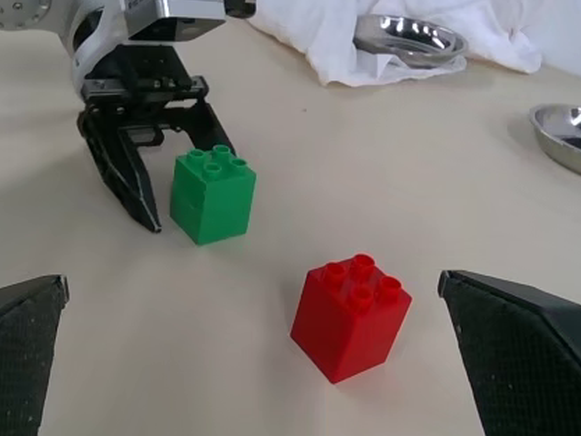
- the surface at (534, 358) range from camera: 3.0 inches
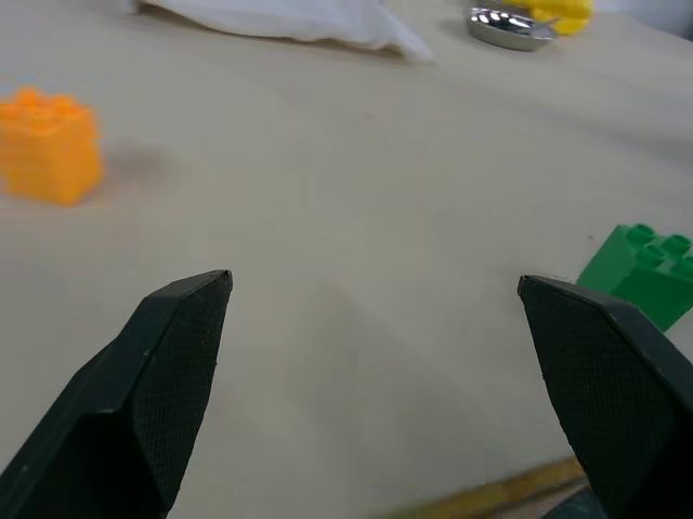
- the surface at (28, 173) range from camera: 7.3 inches
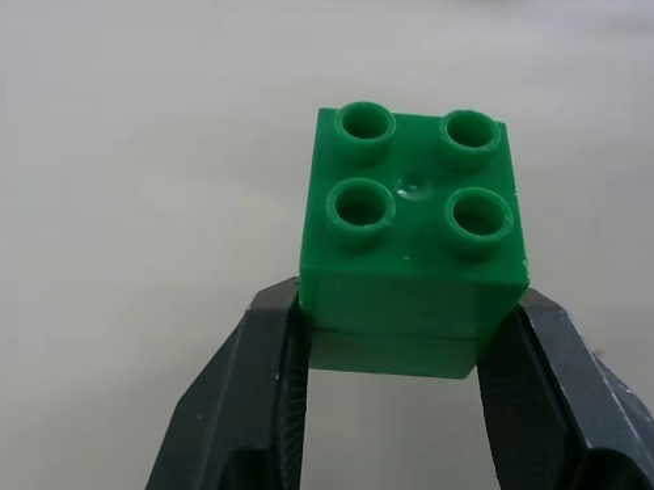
- the surface at (319, 198) range from camera: 3.2 inches
